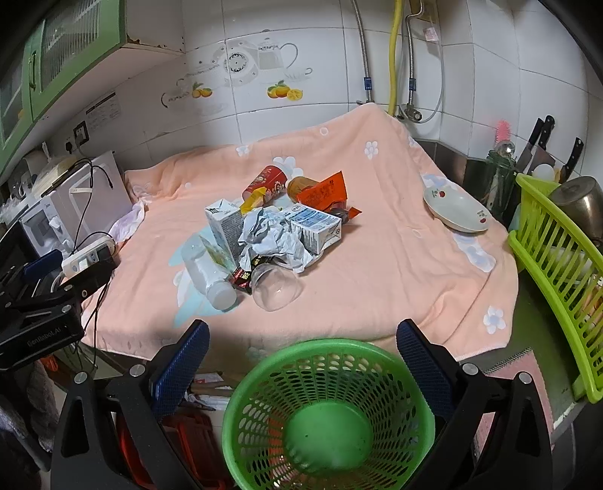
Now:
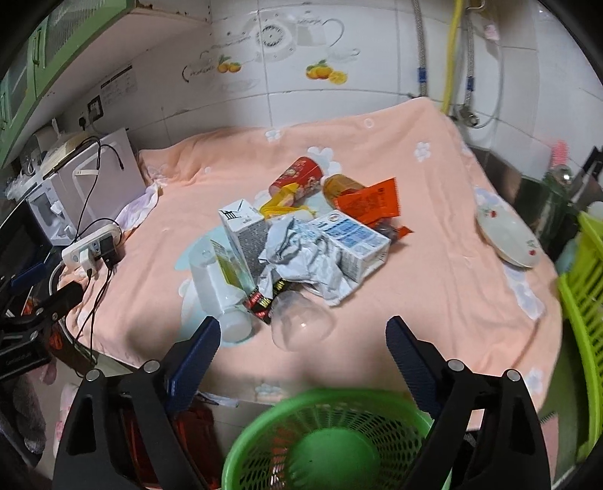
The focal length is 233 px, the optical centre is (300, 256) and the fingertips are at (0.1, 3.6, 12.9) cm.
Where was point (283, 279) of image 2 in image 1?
[259, 256]
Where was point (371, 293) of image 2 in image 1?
[331, 263]
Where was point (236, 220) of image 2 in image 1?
[219, 213]
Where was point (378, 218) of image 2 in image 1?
[331, 204]
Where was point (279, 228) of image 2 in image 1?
[252, 216]
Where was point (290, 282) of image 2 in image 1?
[264, 257]
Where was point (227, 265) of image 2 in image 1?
[213, 252]
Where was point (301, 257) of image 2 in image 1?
[270, 235]
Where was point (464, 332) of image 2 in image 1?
[415, 283]
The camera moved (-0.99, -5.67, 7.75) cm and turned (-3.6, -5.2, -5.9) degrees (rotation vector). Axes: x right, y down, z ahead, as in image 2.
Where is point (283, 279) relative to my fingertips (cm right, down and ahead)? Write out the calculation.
Match in image 1: (259, 256)
Lens distortion: small
Without the rotation = (259, 256) rotated by (3.6, 5.2, 5.9) degrees = (281, 238)
Parallax in y = 238 − 279 = -41 px
Pixels from centre = 238 − 256 = -18 px
Depth = (focal length × move down − pixels from centre × move ahead) ÷ parallax = (233 × (-5.67) − (-18) × 7.75) ÷ (-41) = (-1321.11 − (-139.5)) ÷ (-41) = -1181.61 ÷ (-41) = 28.8 cm
Right of the camera = (x − centre x) × depth ÷ focal length = (283 − 300) × 28.8 ÷ 233 = -2.1 cm
Down from the camera = (y − centre y) × depth ÷ focal length = (279 − 256) × 28.8 ÷ 233 = 2.8 cm
From the fingertips = (right, down, depth) − fingertips = (-2.1, 2.8, 28.8) − (0.1, 3.6, 12.9) = (-2.2, -0.8, 15.9) cm
Between the fingers? no
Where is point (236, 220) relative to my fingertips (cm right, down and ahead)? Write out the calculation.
Match in image 1: (219, 213)
Lens distortion: too large to triangulate
Depth by eye ≈ 27.0 cm
Right of the camera ≈ -7.7 cm
Down from the camera ≈ -4.3 cm
From the fingertips = (right, down, depth) − fingertips = (-7.7, -4.3, 27.0) − (0.1, 3.6, 12.9) = (-7.8, -7.9, 14.1) cm
Between the fingers? no
